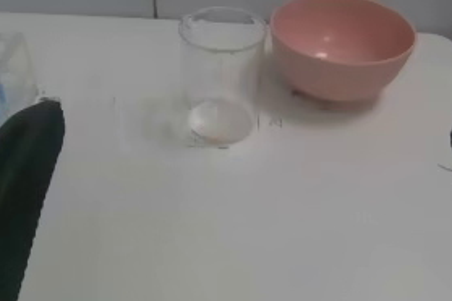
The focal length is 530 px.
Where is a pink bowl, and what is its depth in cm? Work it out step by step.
Location: (341, 36)
Edge pixels: (274, 48), (412, 48)
Apparent size = 412 − 274 = 138 px
True size ≈ 14.3 cm
Depth = focal length × true size ÷ apparent size = 530 × 14.3 ÷ 138 = 54.9 cm
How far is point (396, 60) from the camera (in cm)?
49.0
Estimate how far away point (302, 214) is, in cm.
43.9
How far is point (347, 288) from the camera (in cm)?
38.6
